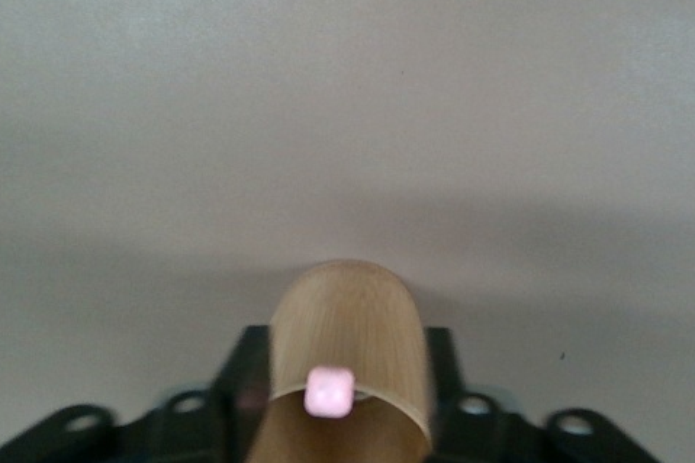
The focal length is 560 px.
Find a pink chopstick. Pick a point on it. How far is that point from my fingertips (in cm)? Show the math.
Where the fingertips would meet: at (351, 359), depth ≈ 16.4 cm
Pink chopstick: at (330, 392), depth ≈ 15.6 cm
Ahead = object depth - fingertip depth = 15.6 - 16.4 = -0.8 cm
Right of the fingertips ≈ -0.5 cm
Down from the fingertips ≈ 0.7 cm
Distance = √(ahead² + right² + down²) = √((-0.8)² + (-0.5)² + 0.7²) = 1.2 cm
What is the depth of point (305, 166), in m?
0.281
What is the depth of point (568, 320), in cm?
29.4
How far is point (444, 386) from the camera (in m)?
0.126
